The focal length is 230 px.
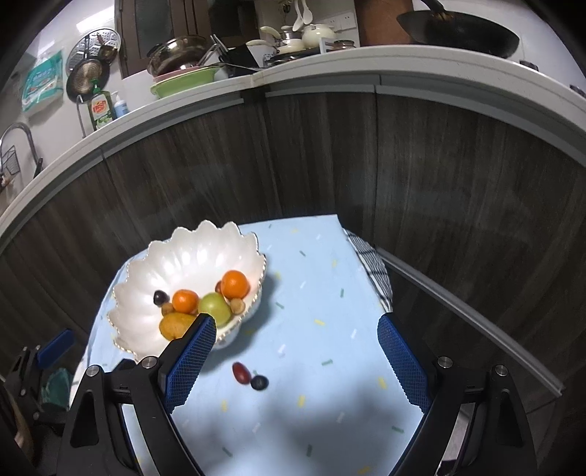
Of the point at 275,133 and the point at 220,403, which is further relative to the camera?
the point at 275,133

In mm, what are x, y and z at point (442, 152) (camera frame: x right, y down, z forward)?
(201, -137, 241)

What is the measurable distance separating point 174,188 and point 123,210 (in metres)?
0.15

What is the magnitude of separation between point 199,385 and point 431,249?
418 mm

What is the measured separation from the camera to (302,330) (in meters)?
0.29

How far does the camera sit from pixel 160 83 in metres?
0.52

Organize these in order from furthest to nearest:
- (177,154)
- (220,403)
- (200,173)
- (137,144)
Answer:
(200,173)
(177,154)
(137,144)
(220,403)

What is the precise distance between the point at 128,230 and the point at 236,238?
1.182 ft

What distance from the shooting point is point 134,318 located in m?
0.30

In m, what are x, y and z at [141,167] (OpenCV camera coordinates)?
(-0.381, -0.208, 0.433)

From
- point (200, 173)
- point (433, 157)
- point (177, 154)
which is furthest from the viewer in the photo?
point (200, 173)

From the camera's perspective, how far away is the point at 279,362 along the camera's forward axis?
26.2cm

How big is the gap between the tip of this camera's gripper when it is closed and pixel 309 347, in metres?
0.17

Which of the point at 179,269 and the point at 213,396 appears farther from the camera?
the point at 179,269

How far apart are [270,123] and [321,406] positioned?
25.03 inches

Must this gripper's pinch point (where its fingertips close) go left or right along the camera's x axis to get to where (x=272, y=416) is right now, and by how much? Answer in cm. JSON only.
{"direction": "left", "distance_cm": 2.9}

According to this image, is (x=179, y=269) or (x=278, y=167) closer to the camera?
(x=179, y=269)

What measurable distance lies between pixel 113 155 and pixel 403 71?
1.977ft

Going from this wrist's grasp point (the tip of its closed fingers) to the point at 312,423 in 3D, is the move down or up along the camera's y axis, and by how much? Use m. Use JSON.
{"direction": "down", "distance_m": 0.154}

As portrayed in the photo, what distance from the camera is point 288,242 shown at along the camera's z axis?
0.44 metres

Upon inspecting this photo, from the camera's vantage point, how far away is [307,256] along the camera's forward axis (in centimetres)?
39.9

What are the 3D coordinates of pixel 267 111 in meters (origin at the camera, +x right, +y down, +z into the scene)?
(-0.079, -0.385, 0.528)

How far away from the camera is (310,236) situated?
437 mm

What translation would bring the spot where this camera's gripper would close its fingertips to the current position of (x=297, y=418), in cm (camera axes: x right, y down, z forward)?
(0.0, 15.1, 7.5)

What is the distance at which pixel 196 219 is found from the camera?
0.60 meters

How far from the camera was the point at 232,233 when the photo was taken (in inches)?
15.29

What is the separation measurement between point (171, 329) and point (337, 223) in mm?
357
